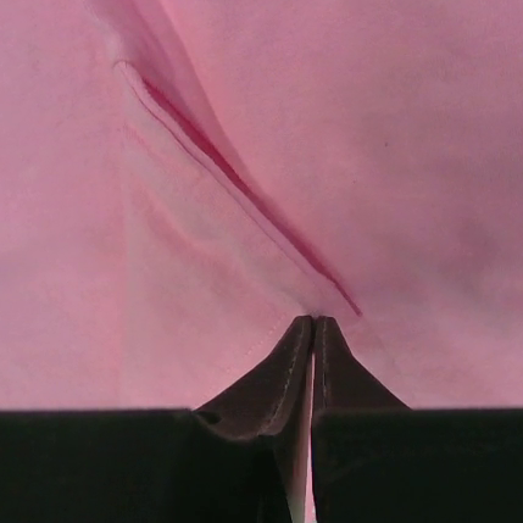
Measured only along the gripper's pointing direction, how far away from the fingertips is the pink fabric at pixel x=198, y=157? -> 3.4 centimeters.
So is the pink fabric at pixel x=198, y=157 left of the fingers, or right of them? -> Left.
